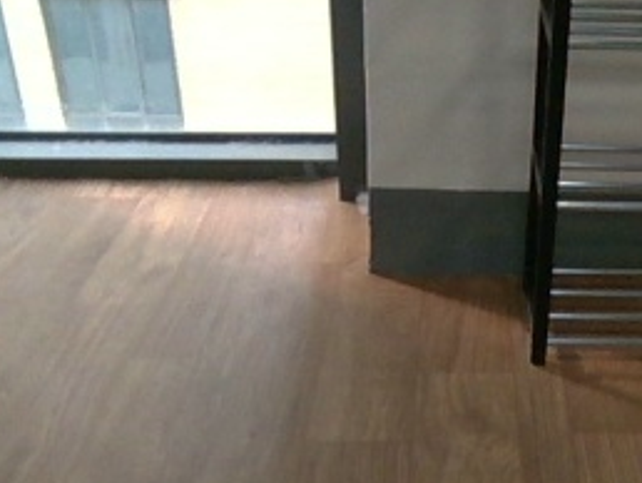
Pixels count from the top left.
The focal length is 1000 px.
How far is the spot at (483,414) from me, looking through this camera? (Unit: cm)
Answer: Approximately 98.2 cm.
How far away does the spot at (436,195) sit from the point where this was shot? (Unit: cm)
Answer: Approximately 124.1 cm.
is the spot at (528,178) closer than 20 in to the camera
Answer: No.
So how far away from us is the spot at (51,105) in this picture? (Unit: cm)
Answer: Approximately 180.4 cm.
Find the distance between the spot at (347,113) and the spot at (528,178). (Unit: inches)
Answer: Approximately 13.4 in.
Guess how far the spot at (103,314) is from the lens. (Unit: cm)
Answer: Approximately 125.9 cm.
